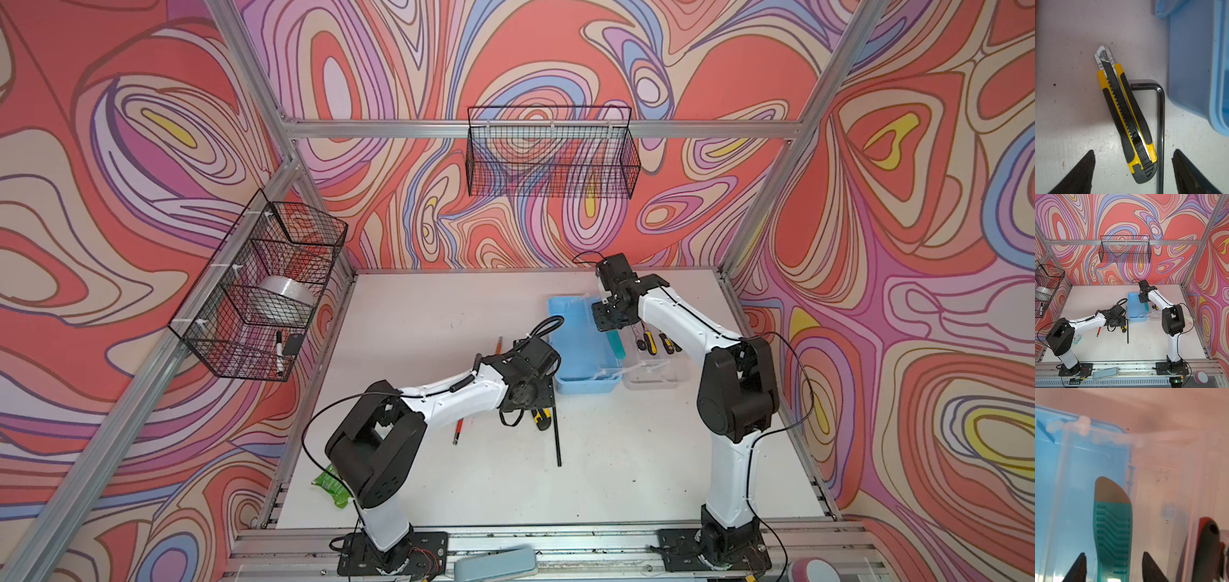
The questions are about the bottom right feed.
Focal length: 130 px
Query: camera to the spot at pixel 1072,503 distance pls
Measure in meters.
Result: Somewhere near 0.174 m.
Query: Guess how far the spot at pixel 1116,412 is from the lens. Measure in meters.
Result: The depth is 0.198 m.
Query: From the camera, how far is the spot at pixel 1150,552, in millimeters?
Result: Around 208 mm.
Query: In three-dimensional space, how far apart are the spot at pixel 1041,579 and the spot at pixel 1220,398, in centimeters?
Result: 39.5 cm
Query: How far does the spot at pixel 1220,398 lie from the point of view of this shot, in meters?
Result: Looks like 0.251 m.
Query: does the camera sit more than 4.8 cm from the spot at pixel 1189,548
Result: Yes
